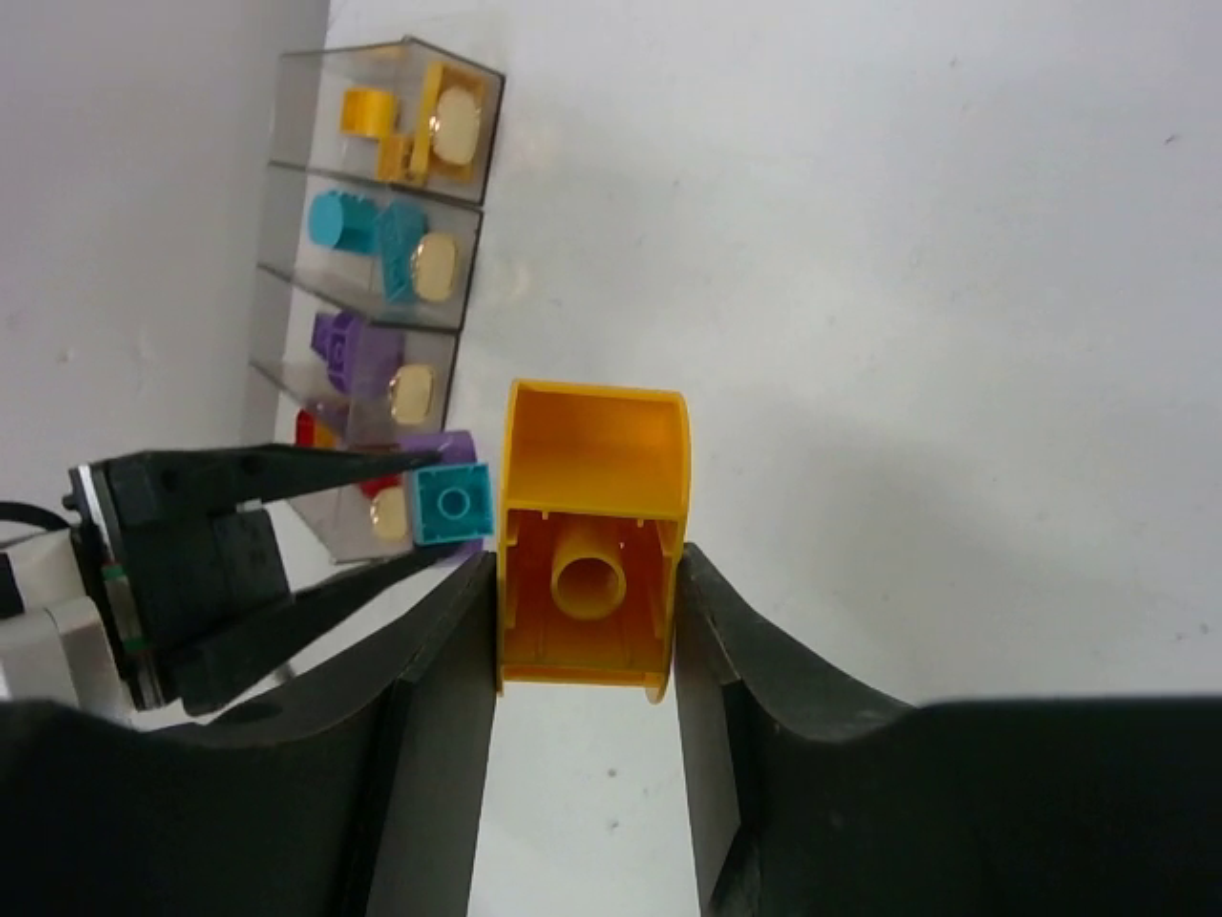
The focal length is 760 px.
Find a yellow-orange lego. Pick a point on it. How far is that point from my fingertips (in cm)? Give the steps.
Where the fingertips would meet: pixel (588, 561), depth ≈ 14.9 cm
Yellow-orange lego: pixel (596, 472), depth ≈ 13.6 cm
Forward = object depth - fingertip depth = 13.6 - 14.9 = -1.3 cm
Right of the fingertips ≈ 0.2 cm
Down from the fingertips ≈ -1.8 cm
Straight-line distance = √(forward² + right² + down²) = √((-1.3)² + 0.2² + (-1.8)²) = 2.2 cm
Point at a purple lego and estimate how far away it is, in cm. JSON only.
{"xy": [363, 354], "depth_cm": 45.1}
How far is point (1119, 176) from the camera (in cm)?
22.1
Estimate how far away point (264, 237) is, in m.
0.711
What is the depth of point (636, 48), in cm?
36.9
